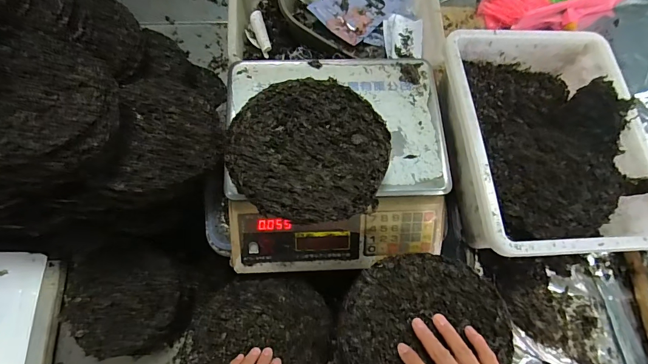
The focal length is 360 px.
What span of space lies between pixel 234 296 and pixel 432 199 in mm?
340

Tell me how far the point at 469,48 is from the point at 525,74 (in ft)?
0.488

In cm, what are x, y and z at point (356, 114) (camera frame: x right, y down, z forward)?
(4.1, -8.8, 48.7)

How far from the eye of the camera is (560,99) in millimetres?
678

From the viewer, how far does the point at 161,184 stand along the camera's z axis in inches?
20.80

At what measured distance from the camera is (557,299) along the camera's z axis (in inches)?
22.95

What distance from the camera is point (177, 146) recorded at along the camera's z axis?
0.555m

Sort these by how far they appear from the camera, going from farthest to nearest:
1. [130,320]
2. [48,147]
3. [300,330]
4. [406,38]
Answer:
[406,38]
[130,320]
[300,330]
[48,147]

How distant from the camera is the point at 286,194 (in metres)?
0.439

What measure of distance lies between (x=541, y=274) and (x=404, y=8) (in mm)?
576

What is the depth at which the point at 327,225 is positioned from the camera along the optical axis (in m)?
0.550

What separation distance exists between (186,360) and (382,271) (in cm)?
34.1

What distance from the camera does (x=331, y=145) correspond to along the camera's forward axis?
0.472 meters

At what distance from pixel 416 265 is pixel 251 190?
9.38 inches

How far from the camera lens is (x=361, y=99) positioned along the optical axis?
496 millimetres

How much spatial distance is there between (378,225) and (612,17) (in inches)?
29.65

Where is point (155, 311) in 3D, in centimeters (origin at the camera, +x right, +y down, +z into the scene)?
(-29.7, 22.8, 61.4)

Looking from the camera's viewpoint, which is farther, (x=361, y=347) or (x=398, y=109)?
(x=398, y=109)

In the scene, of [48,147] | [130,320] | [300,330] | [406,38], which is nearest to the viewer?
[48,147]

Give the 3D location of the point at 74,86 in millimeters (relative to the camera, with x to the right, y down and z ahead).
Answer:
(-332, -126, 478)

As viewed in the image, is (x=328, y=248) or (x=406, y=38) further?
(x=406, y=38)

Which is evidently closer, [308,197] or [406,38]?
[308,197]

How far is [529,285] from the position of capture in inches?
22.74
